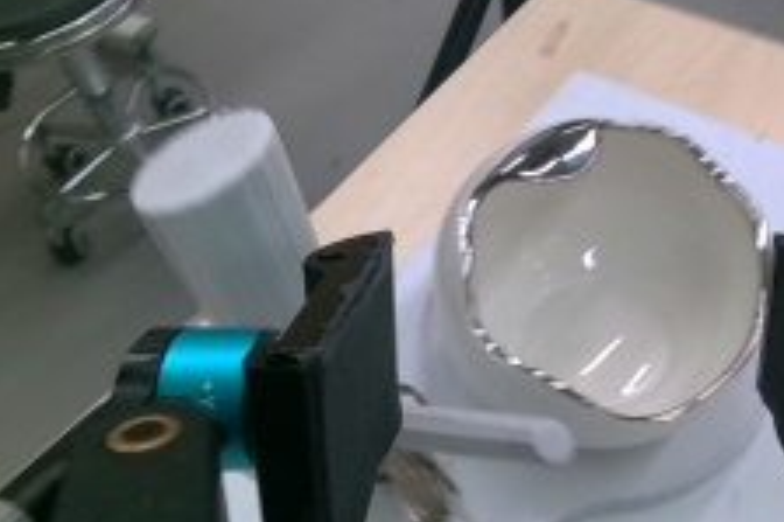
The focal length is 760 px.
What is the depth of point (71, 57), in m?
1.103
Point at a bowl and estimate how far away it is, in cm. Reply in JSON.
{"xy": [614, 285], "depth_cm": 34.5}
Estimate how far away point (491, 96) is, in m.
0.517
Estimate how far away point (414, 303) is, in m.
0.392
